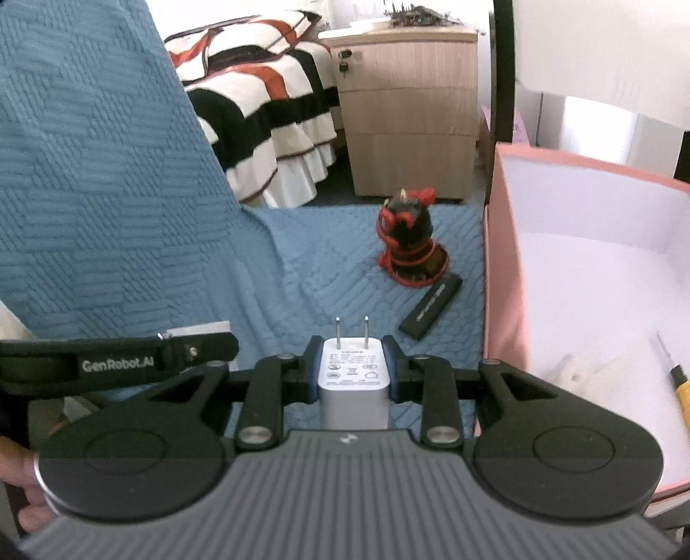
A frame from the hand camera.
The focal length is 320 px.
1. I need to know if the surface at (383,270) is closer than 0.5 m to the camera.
yes
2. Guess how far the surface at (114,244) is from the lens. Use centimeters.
29.3 cm
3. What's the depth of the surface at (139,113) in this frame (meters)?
0.300 m
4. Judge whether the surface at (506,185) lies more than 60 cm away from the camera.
no
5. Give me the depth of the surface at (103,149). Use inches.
10.4 in
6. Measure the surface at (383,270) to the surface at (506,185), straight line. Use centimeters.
16.8 cm
